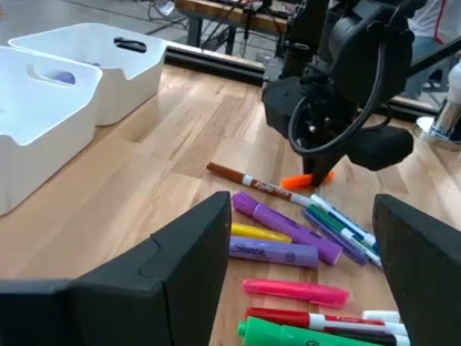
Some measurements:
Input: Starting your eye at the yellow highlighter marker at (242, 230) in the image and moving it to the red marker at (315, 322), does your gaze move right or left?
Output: Right
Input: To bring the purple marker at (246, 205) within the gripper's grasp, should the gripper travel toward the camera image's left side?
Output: Yes
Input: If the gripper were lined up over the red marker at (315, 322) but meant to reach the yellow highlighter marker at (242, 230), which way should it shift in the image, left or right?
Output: Left
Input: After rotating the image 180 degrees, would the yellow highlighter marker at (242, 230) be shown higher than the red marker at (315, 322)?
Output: No
